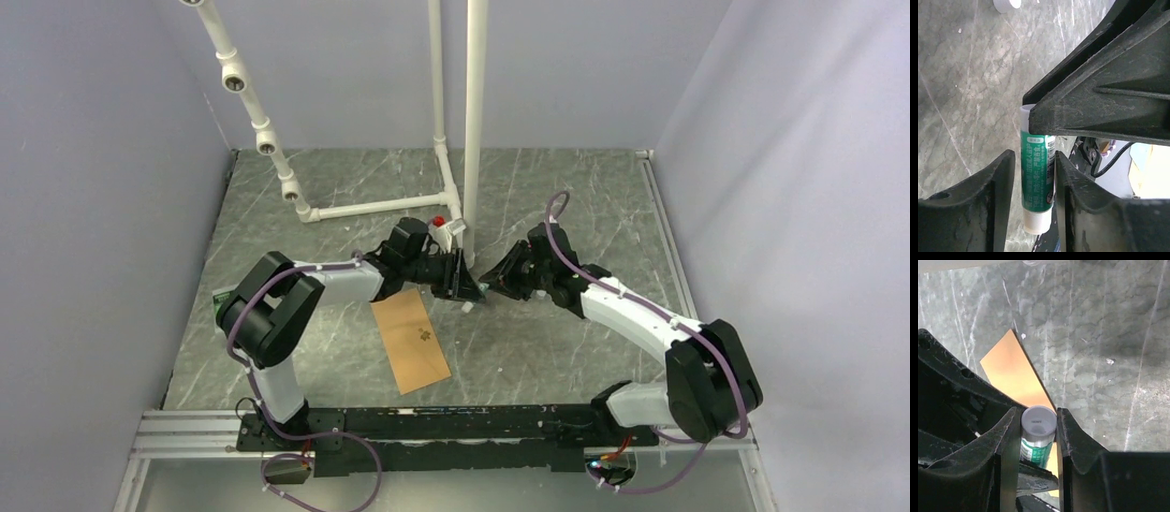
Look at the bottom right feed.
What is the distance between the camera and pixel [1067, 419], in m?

Looking through the camera, pixel [1067, 419] is about 0.120 meters away.

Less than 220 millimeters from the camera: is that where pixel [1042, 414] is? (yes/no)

Yes.

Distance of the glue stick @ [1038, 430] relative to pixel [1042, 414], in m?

The distance separating pixel [1042, 414] and the glue stick @ [1038, 430] is roughly 0.009 meters.

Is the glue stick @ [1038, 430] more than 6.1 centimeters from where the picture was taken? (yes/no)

Yes.

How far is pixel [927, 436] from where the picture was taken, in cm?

From where the picture was taken, pixel [927, 436] is about 14.9 centimeters away.

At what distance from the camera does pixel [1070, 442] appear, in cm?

From the lens, pixel [1070, 442] is about 9.2 centimeters away.

